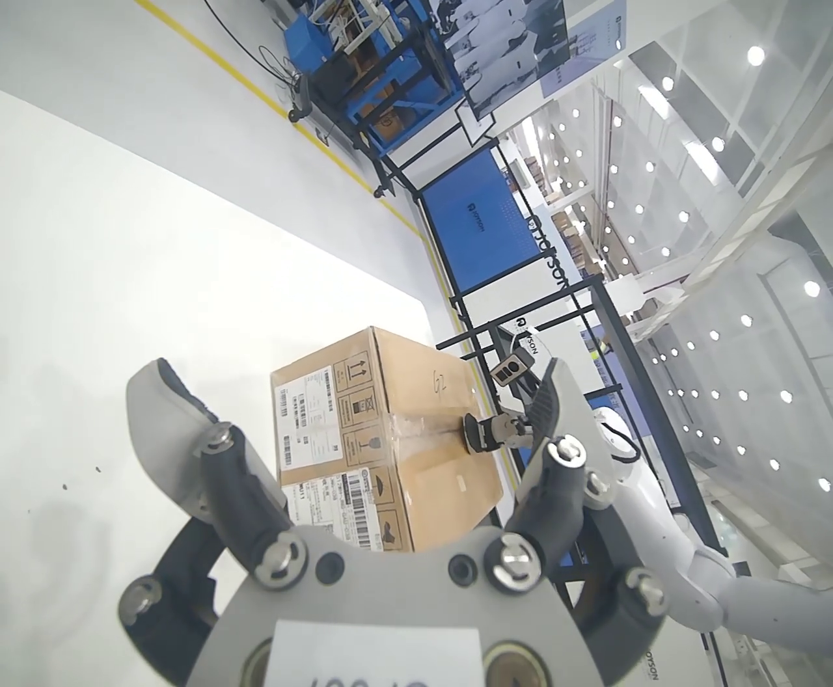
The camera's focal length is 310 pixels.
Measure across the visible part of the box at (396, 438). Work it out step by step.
Actual size ≈ 24.2 cm
Endpoints: (278, 469), (461, 422)
Apparent size = √((461 − 278)² + (469 − 422)²) = 189 px
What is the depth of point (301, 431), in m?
0.350
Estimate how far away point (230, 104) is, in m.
1.591
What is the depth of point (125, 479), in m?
0.238
